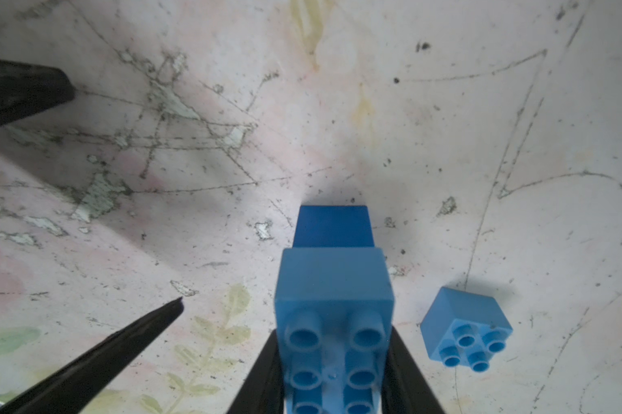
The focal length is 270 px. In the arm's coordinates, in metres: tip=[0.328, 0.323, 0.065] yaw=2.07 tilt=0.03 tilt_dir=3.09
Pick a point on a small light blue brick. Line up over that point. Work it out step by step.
Small light blue brick: at (465, 329)
Spot straight below the gripper: (330, 344)
Gap right in the picture ≈ 0.067 m
Gap up in the picture ≈ -0.030 m, ignoring height (the point only appears above the landing spot because of the viewpoint)
Picture right, in the arm's axes = (cos(yaw), sin(yaw)) = (cos(2.07), sin(2.07)) = (-0.479, 0.878)
Picture up, in the arm's axes = (-sin(yaw), cos(yaw)) = (-0.878, -0.479)
Move = gap right × picture right + gap up × picture up = 0.067 × (-0.479, 0.878) + (-0.030) × (-0.878, -0.479) = (-0.006, 0.073) m
New position = tip + move = (0.328, 0.323) + (-0.006, 0.073) = (0.322, 0.396) m
Length of the move = √((-0.006)² + 0.073²) = 0.073 m
Already lined up (within 0.02 m)? 0.073 ≥ 0.02, so no
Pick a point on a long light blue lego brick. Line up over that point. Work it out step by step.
Long light blue lego brick: at (334, 287)
Spot straight below the gripper: (330, 344)
Gap right in the picture ≈ 0.000 m
Gap up in the picture ≈ 0.034 m
Picture right, in the arm's axes = (cos(yaw), sin(yaw)) = (cos(2.07), sin(2.07)) = (-0.479, 0.878)
Picture up, in the arm's axes = (-sin(yaw), cos(yaw)) = (-0.878, -0.479)
Move = gap right × picture right + gap up × picture up = 0.000 × (-0.479, 0.878) + 0.034 × (-0.878, -0.479) = (-0.030, -0.016) m
New position = tip + move = (0.328, 0.323) + (-0.030, -0.016) = (0.298, 0.307) m
Length of the move = √((-0.030)² + (-0.016)²) = 0.034 m
Already lined up (within 0.02 m)? 0.034 ≥ 0.02, so no
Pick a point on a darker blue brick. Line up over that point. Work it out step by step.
Darker blue brick: at (332, 226)
Spot straight below the gripper: (330, 344)
Gap right in the picture ≈ 0.001 m
Gap up in the picture ≈ 0.025 m
Picture right, in the arm's axes = (cos(yaw), sin(yaw)) = (cos(2.07), sin(2.07)) = (-0.479, 0.878)
Picture up, in the arm's axes = (-sin(yaw), cos(yaw)) = (-0.878, -0.479)
Move = gap right × picture right + gap up × picture up = 0.001 × (-0.479, 0.878) + 0.025 × (-0.878, -0.479) = (-0.022, -0.011) m
New position = tip + move = (0.328, 0.323) + (-0.022, -0.011) = (0.306, 0.312) m
Length of the move = √((-0.022)² + (-0.011)²) = 0.025 m
Already lined up (within 0.02 m)? 0.025 ≥ 0.02, so no
